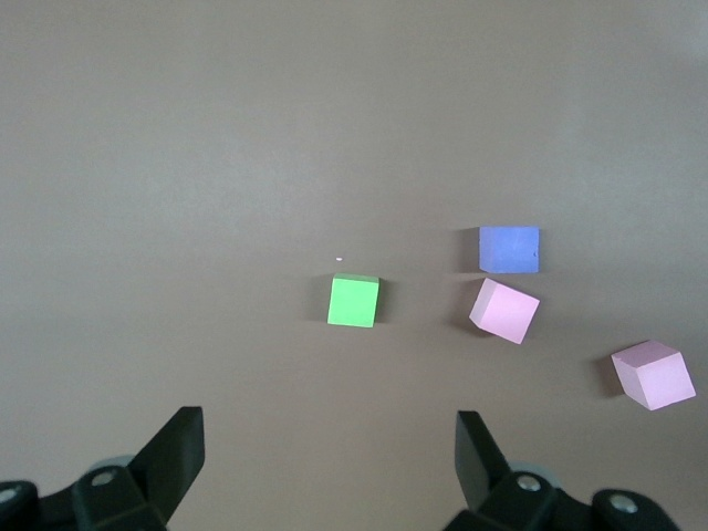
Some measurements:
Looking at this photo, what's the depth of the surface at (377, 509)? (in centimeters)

64.8 cm

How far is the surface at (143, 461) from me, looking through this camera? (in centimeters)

11.5 cm

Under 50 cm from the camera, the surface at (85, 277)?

nope

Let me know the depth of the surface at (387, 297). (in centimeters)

61.4 cm

